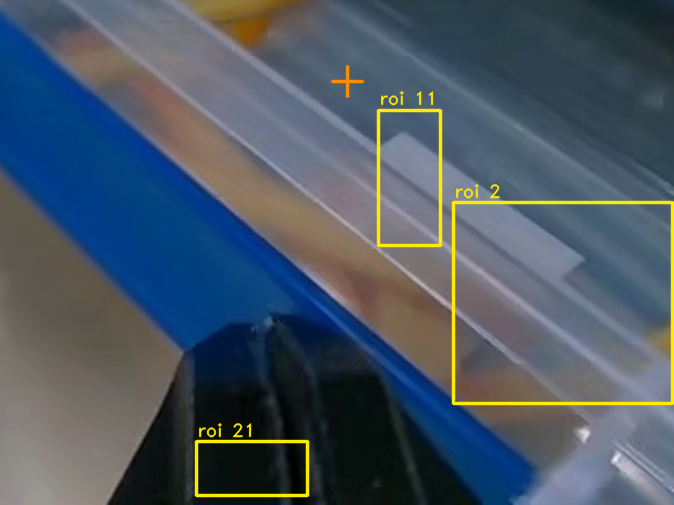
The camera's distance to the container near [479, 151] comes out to 20.8 cm.
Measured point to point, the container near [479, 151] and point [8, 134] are 11.0 cm apart.
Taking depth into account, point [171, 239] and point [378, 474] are 5.9 cm apart.
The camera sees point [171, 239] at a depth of 11.6 cm.
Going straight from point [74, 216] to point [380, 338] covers 5.9 cm.
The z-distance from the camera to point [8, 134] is 13.7 cm.
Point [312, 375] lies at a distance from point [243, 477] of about 1.3 cm.
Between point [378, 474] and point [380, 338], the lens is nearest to point [378, 474].
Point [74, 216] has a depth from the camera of 13.3 cm.
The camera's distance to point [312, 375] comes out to 7.4 cm.
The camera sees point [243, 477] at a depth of 6.4 cm.
